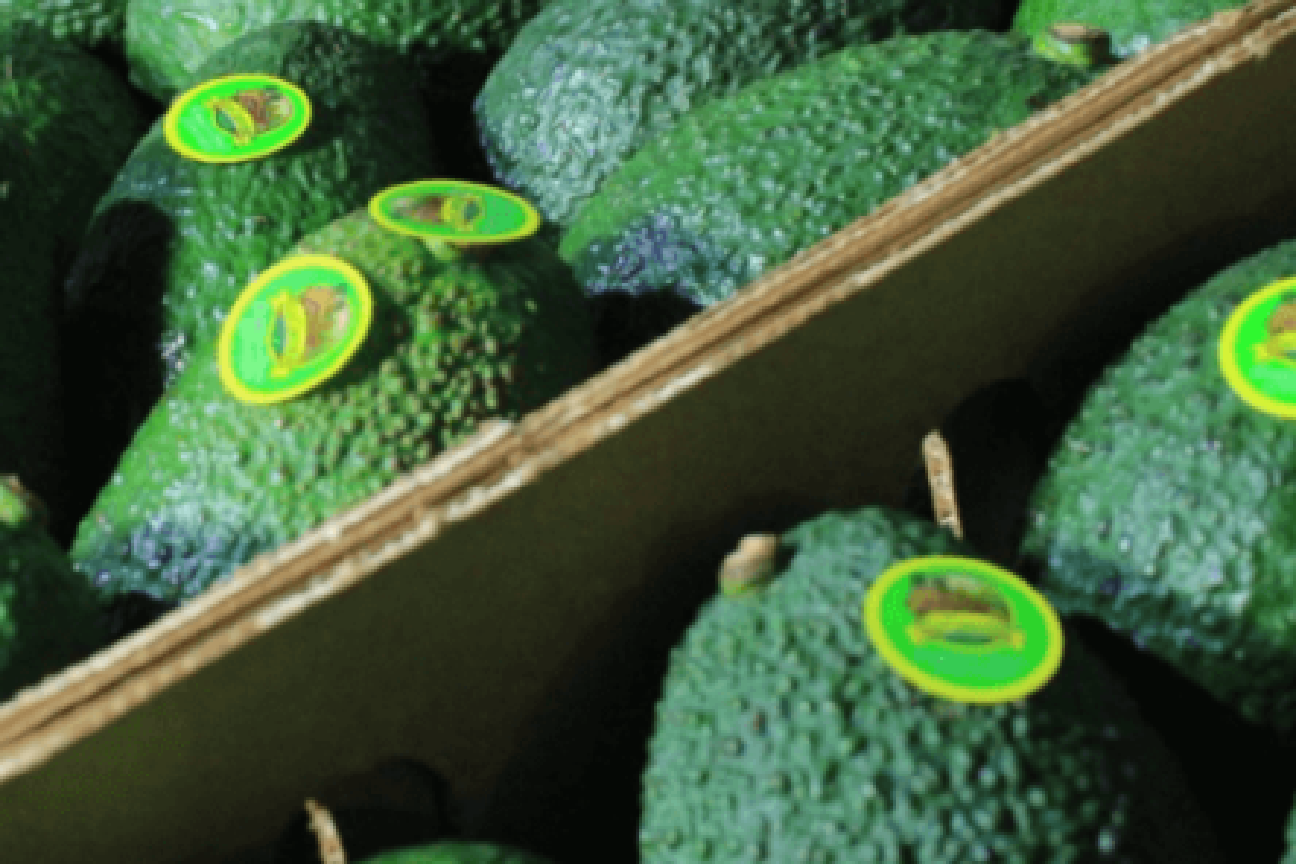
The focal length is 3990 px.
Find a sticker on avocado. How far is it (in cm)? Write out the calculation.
Location: (961, 629)
Edge pixels: (868, 599), (1061, 661)
Size in the image = √((1061 - 868)² + (661 - 599)²) = 203 px
Physical size ≈ 2.5 cm
Depth = focal length × physical size / size in the image = 3990 × 2.5 / 203 = 49.1 cm
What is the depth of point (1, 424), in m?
0.591
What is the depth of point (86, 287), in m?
0.616
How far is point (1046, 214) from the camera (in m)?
0.541
